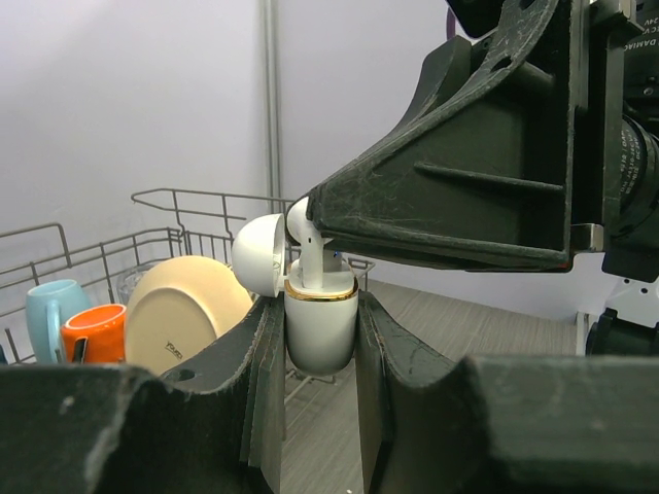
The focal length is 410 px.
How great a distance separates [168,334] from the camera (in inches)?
15.72

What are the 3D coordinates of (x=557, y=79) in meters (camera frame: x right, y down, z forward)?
(0.074, -0.055, 0.130)

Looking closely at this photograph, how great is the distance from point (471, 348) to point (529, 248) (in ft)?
1.917

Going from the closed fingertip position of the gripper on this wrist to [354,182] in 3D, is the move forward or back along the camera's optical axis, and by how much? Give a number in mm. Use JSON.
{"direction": "back", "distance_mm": 38}

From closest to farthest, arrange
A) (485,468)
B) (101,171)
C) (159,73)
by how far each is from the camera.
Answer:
(485,468), (101,171), (159,73)

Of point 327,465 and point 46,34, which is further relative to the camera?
point 46,34

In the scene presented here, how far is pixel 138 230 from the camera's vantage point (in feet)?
2.461

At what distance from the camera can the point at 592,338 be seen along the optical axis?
0.463 metres

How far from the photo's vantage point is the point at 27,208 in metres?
0.589

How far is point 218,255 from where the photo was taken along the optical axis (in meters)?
0.923

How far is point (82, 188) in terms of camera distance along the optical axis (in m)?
0.653

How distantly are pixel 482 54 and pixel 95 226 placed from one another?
0.696 metres

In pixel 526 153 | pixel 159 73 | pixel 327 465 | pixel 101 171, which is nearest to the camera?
pixel 526 153

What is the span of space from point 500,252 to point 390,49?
820 millimetres

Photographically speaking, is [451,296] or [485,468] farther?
[451,296]

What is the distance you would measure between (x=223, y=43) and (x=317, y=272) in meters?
0.882

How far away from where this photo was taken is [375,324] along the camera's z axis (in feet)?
0.347

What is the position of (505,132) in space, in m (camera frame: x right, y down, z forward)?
(0.058, -0.039, 0.133)

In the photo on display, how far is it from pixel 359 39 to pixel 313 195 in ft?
2.834

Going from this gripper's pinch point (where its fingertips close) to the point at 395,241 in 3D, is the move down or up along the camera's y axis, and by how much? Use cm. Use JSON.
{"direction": "up", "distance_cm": 2.0}

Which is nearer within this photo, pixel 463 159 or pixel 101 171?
pixel 463 159

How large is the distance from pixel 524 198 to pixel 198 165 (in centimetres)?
80.6

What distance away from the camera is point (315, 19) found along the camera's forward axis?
89.6 centimetres

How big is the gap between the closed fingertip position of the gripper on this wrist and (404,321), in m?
0.621

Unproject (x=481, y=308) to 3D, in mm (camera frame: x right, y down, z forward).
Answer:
(298, 117, 797)

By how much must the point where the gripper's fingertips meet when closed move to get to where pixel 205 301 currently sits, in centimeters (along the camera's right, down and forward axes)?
(-11.4, 3.0, 22.9)

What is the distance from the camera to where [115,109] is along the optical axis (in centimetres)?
67.8
